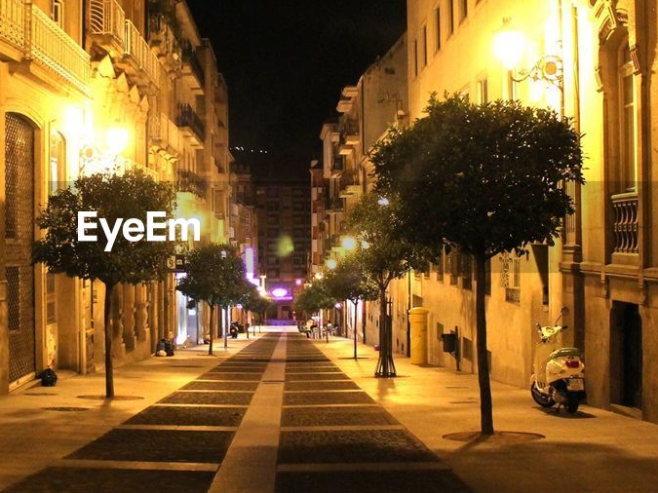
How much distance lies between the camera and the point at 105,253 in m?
17.2

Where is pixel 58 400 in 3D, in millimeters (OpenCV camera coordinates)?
(-4565, 2610, 16987)

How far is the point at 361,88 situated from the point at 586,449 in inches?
2101

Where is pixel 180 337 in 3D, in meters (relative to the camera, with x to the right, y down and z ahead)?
(-7.38, 4.54, 50.63)

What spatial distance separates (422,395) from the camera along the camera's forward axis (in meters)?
19.0

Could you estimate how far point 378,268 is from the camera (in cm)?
2563

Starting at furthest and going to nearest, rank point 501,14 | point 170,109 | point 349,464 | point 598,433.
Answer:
1. point 170,109
2. point 501,14
3. point 598,433
4. point 349,464

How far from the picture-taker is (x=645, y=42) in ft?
47.3

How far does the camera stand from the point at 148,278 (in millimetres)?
17937

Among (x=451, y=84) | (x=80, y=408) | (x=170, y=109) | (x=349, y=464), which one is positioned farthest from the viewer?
(x=170, y=109)

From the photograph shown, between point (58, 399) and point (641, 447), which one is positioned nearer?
point (641, 447)

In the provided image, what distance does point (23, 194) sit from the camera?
20.2 metres

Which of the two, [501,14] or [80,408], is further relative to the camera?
[501,14]

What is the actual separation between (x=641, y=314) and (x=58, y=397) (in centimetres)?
975

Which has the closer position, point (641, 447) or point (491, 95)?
point (641, 447)

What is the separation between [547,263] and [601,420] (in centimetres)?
517

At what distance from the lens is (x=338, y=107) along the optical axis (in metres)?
75.8

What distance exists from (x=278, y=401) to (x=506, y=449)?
6419 millimetres

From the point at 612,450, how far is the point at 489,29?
14821 millimetres

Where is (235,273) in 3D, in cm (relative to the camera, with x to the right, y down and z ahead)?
(-402, 115, 4378)

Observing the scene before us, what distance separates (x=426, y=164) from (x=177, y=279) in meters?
31.1

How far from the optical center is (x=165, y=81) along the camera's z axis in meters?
41.5

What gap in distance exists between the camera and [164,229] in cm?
1822
